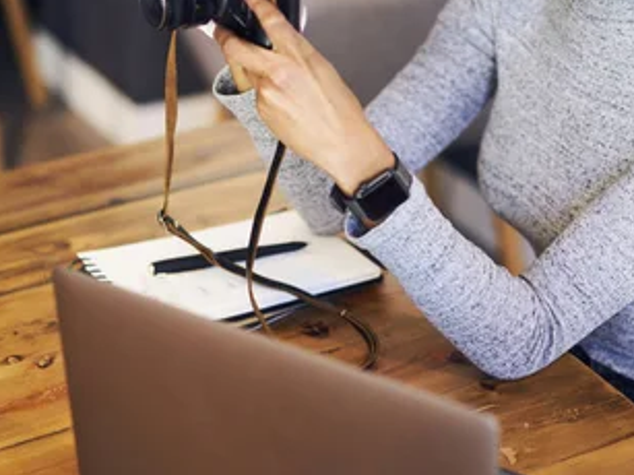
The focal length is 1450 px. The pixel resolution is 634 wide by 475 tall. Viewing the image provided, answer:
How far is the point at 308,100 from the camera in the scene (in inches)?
45.5

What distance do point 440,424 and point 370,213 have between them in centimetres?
40

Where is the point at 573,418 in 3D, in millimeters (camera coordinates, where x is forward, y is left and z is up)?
(1195, -209, -148)

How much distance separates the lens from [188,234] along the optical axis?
1.41 metres

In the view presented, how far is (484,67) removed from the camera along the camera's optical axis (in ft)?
5.14

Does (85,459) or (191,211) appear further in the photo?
(191,211)

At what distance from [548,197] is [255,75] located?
1.34 ft

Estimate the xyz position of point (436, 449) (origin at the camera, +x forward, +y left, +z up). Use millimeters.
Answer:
(818, -67, -119)

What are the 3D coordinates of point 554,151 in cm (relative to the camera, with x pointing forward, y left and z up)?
(144, -24, 9)

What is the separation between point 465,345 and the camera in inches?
48.4

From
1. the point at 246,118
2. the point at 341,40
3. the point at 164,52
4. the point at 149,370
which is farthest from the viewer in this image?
the point at 164,52

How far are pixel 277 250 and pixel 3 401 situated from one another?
32cm

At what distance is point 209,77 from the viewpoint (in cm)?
263

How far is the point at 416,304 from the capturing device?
1248 mm

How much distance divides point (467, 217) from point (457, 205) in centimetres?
4

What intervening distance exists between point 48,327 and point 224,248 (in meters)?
0.19

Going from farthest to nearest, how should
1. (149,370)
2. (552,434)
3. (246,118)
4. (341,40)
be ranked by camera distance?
(341,40) → (246,118) → (552,434) → (149,370)

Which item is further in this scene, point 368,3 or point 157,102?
point 157,102

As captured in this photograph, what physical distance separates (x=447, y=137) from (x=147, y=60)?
1.69 m

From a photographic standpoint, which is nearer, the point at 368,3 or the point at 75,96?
the point at 368,3

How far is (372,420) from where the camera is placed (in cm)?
84

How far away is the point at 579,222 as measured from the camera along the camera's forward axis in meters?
1.27

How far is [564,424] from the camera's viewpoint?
119cm
